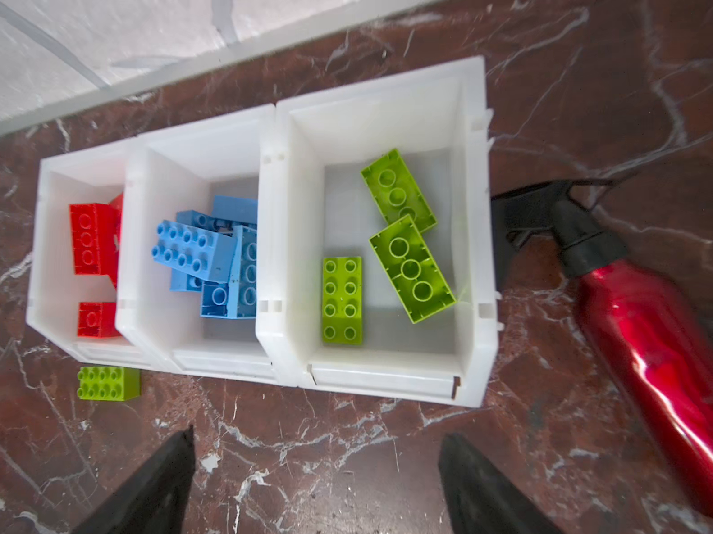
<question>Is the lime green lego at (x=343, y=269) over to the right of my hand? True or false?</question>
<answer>True.</answer>
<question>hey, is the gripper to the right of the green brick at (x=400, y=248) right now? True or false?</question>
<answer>False.</answer>
